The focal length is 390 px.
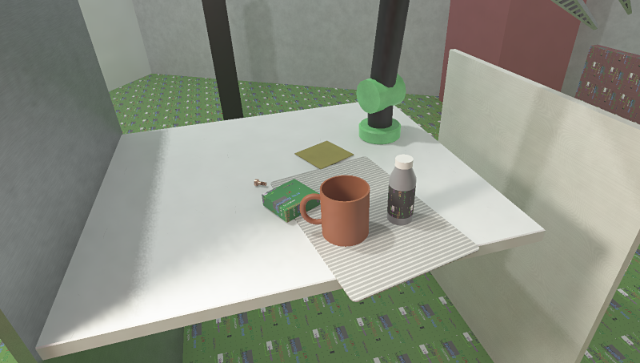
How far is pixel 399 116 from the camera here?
113.6 cm

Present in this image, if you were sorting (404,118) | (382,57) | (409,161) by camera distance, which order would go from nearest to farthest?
(409,161), (382,57), (404,118)

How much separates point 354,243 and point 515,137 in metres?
0.626

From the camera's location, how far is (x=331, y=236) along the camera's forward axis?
666 mm

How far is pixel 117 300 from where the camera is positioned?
0.592 m

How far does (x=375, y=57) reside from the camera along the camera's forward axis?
89.8cm

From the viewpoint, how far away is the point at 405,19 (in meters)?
0.845

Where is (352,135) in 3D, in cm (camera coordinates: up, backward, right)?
(12.4, -104.4, 8.7)

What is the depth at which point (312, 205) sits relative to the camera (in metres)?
0.758

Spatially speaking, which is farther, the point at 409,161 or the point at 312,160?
the point at 312,160

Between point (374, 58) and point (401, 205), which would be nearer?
point (401, 205)

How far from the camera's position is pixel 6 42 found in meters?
0.586

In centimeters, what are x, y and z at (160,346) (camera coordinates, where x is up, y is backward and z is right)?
(-47.2, -113.1, -45.7)

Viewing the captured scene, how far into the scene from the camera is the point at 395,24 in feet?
2.749

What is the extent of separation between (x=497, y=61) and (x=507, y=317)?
6.353 ft

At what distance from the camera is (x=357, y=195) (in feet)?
2.295

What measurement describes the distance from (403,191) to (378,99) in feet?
1.075

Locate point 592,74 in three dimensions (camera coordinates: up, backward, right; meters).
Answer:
(0.524, -1.904, 1.341)

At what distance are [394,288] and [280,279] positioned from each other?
110.3 cm

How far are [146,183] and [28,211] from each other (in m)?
0.315

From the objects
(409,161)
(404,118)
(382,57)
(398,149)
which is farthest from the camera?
(404,118)

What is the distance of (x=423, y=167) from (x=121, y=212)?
64.7 centimetres

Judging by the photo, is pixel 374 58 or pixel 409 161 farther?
pixel 374 58
